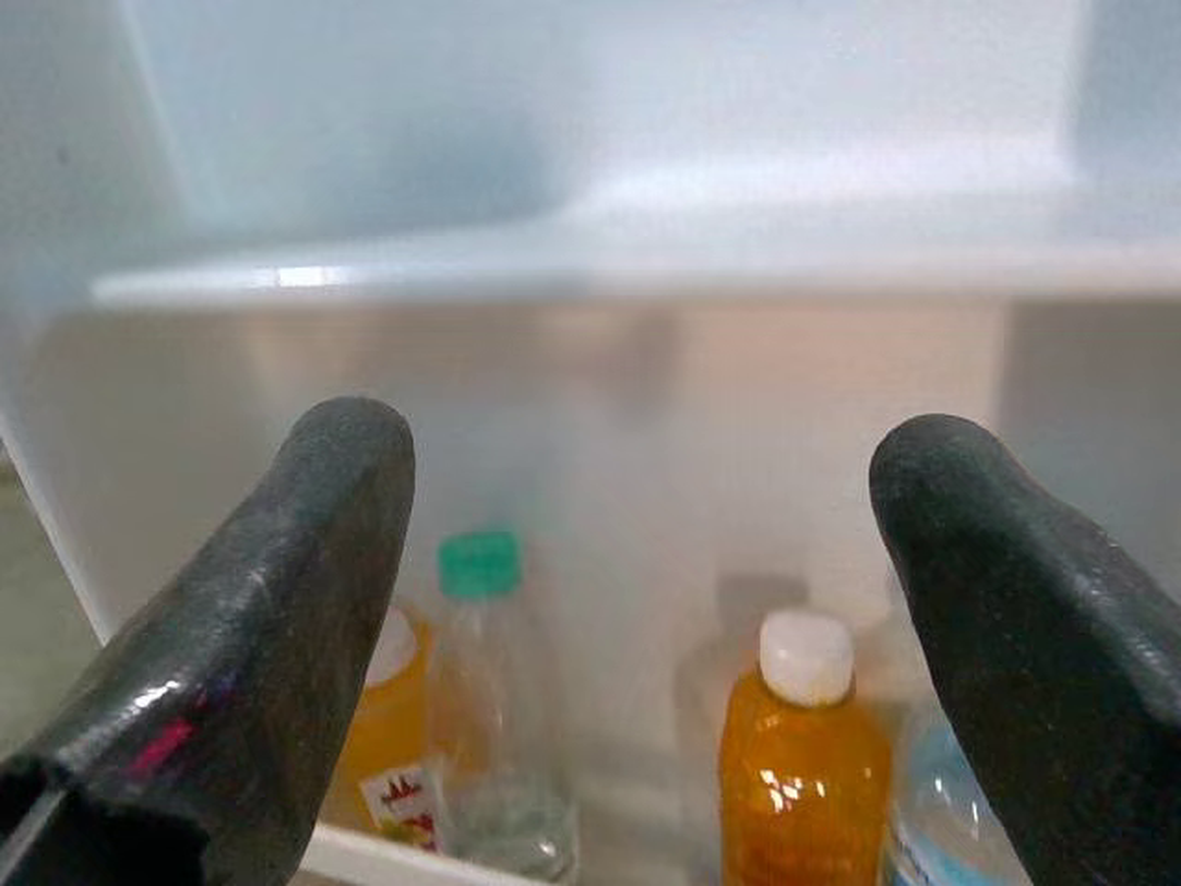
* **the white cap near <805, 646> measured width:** 2.7 centimeters
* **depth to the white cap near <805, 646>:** 22.0 centimeters
